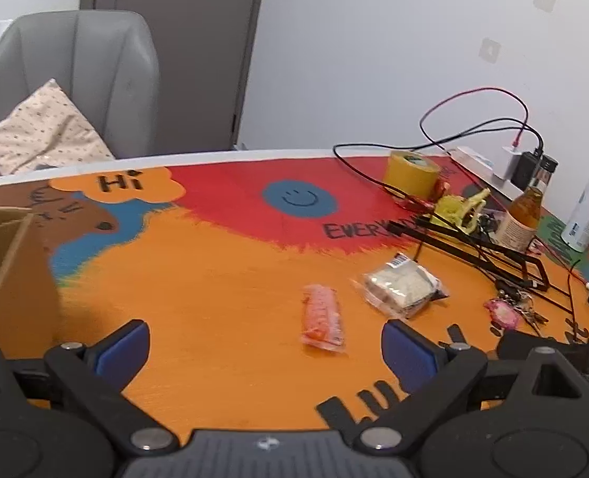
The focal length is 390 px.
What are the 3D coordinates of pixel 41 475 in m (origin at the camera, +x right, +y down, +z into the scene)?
(-0.038, 0.037, 0.043)

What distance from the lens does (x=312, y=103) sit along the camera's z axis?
57.90 inches

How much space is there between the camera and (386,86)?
111.8 cm

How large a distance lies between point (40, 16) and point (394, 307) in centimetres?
107.6

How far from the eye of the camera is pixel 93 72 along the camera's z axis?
2.779 ft

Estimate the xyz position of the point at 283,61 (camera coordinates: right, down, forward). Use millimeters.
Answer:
(-40, -786, 1617)

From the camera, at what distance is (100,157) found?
2.865ft

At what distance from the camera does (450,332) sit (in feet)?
1.138

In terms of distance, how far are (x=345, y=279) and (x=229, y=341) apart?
0.140m

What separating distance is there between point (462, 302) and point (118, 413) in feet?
1.283

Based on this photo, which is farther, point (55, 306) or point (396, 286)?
point (396, 286)

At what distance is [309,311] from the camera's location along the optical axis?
309 millimetres

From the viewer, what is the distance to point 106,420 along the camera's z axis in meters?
0.062

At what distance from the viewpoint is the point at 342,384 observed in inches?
10.95

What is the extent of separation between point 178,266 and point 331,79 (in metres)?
1.201

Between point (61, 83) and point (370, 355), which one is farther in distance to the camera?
point (61, 83)

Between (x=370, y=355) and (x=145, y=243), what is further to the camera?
(x=145, y=243)
